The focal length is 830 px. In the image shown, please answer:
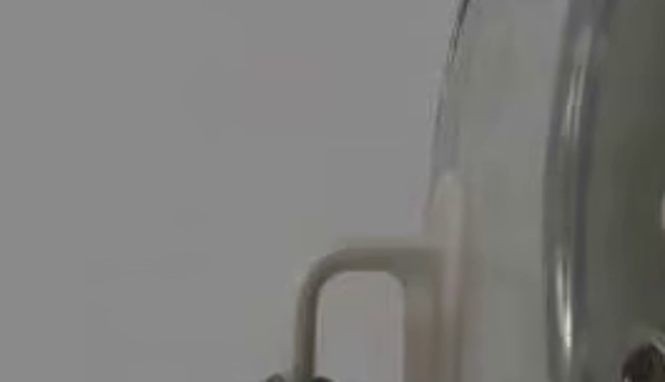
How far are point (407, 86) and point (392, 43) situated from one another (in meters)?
0.030

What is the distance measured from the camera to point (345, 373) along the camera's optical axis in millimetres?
523

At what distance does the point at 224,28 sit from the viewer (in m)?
0.543

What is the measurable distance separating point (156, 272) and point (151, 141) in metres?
0.084

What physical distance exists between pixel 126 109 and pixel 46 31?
0.243ft

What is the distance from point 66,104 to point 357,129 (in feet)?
0.624

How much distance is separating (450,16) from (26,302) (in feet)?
1.094

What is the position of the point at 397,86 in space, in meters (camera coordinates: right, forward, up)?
(0.041, 0.550, 0.068)

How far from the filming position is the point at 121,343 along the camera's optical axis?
516mm

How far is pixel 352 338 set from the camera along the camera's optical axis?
526 millimetres

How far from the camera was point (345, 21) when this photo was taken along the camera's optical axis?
0.551 meters

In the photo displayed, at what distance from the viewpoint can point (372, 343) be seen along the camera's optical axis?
0.527m

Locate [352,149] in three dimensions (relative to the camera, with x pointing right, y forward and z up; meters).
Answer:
(0.011, 0.541, 0.027)

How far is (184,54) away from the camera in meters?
0.538

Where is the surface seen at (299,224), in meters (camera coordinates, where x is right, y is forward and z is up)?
(-0.022, 0.532, -0.022)

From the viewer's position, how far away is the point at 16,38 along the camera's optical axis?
526 mm

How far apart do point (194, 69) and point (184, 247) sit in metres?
0.116

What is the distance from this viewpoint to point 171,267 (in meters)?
0.523
